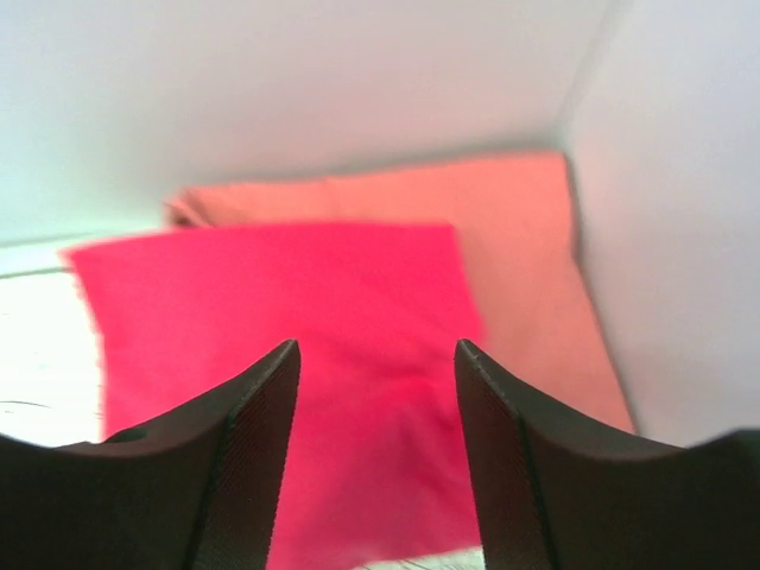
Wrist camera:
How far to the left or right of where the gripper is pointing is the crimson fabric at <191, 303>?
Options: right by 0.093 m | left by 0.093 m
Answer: left by 0.093 m
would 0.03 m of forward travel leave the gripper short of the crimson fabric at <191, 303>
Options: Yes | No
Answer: Yes
